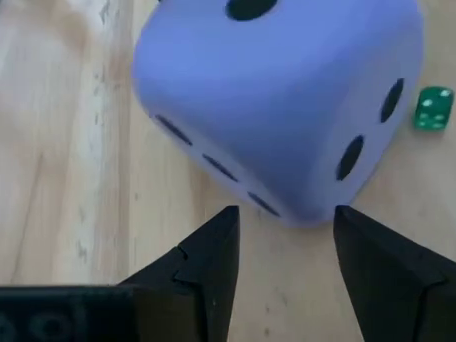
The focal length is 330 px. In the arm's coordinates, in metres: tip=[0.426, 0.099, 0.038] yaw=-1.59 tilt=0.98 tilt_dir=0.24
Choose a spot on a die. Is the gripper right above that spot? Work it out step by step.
Die: pixel (277, 101)
Spot straight below the gripper: (286, 220)
Offset right in the picture ≈ 0.011 m (measured in the arm's xy plane; from this camera angle, the point appears left of the landing spot)
Offset up in the picture ≈ 0.013 m
Picture right, in the arm's axes = (cos(yaw), sin(yaw)) = (cos(-1.59), sin(-1.59)) = (-0.019, -1.000)
Picture up, in the arm's axes = (-sin(yaw), cos(yaw)) = (1.000, -0.019)
Move = offset right * picture right + offset up * picture up = 0.011 * (-0.019, -1.000) + 0.013 * (1.000, -0.019) = (0.013, -0.011) m
New position = tip + move = (0.426, 0.099) + (0.013, -0.011) = (0.439, 0.088) m
Length of the move = sqrt(0.013^2 + (-0.011)^2) = 0.017 m
Lined up (within 0.02 m)? 0.017 < 0.02, so yes
